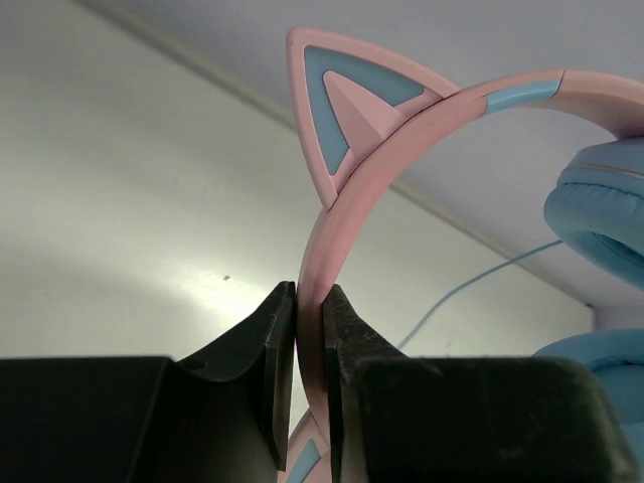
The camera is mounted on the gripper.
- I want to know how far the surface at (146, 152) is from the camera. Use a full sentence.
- The distance between the camera and the surface at (146, 152) comes out to 41.4 cm.
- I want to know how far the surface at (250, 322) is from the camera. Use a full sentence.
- The distance between the camera and the surface at (250, 322) comes out to 10.3 cm.
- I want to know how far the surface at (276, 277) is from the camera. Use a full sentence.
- The distance between the camera and the surface at (276, 277) comes out to 47.1 cm.
